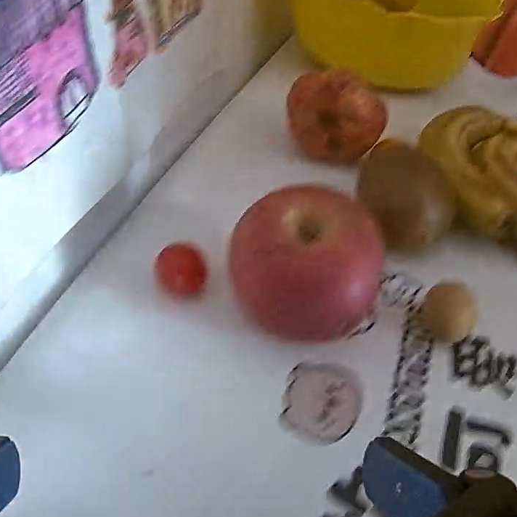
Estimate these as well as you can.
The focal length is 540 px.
Which would you need a smaller bag to carry, the small round fruit located at (181,271) or the red apple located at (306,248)? Format: JSON Answer: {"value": "the small round fruit"}
Which would hide a smaller part of the camera image when carried close to the lens, the red apple or the small round fruit located at (181,271)? Format: JSON Answer: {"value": "the small round fruit"}
Which of the red apple or the small round fruit located at (181,271) does not have the other one to its right, from the camera's view? Format: JSON Answer: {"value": "the red apple"}
Which vertical edge of the frame is not the closest one to the brown kiwi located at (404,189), left or right? Format: JSON Answer: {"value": "left"}
If a push sent the red apple sliding toward the small round fruit located at (181,271), which direction would it head from the camera's viewpoint, right or left? Format: JSON Answer: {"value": "left"}
